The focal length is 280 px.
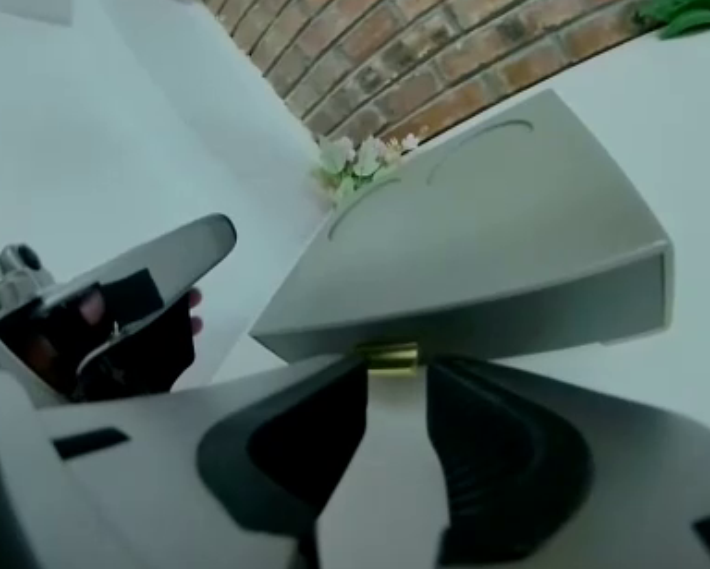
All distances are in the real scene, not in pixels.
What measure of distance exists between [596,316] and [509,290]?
0.033 metres

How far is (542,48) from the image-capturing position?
245 mm

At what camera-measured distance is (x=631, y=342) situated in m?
0.079

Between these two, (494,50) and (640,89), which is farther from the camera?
(494,50)

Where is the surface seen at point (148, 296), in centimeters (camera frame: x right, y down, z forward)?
(-9.5, 0.9, 12.0)

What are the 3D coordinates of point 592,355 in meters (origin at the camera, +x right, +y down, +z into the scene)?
(0.092, 0.034, 0.090)

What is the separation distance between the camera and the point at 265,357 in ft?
1.015

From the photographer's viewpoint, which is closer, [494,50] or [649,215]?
[649,215]

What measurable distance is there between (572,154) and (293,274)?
221 millimetres

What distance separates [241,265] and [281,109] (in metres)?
0.321

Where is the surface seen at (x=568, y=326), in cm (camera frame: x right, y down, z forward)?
(7.4, 1.8, 8.4)

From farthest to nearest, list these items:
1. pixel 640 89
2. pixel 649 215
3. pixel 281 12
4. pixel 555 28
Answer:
pixel 281 12 → pixel 555 28 → pixel 640 89 → pixel 649 215

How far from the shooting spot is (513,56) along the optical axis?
27.2 centimetres

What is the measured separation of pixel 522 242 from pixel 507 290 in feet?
0.070

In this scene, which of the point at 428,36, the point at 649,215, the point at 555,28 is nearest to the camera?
the point at 649,215

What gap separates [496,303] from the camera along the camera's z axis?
0.291ft

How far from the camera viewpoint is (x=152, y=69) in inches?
13.30

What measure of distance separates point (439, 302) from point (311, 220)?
0.454 metres

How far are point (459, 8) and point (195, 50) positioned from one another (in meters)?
0.479

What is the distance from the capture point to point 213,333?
0.462 meters

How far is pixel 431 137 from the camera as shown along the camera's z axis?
1.407ft

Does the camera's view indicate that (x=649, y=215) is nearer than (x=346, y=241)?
Yes

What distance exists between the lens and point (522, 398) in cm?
6.6
